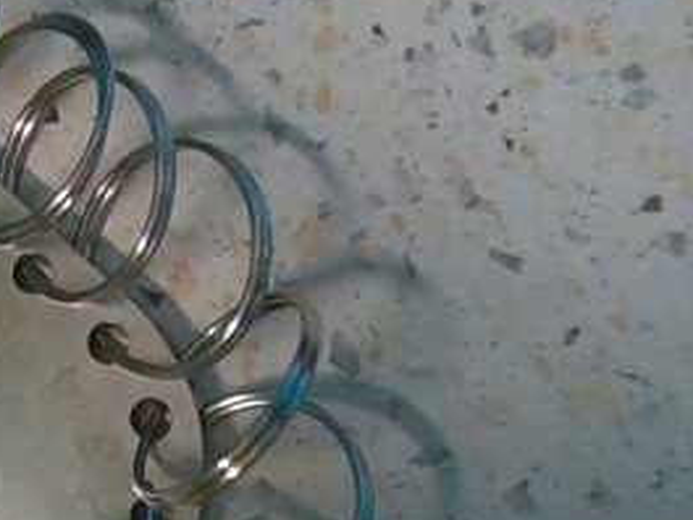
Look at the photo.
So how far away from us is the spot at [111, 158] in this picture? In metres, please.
0.103
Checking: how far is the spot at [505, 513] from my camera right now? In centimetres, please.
10.0
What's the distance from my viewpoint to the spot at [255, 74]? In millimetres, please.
103
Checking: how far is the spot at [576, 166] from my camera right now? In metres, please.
0.103
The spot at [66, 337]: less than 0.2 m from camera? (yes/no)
yes
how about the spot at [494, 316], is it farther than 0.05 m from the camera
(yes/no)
yes
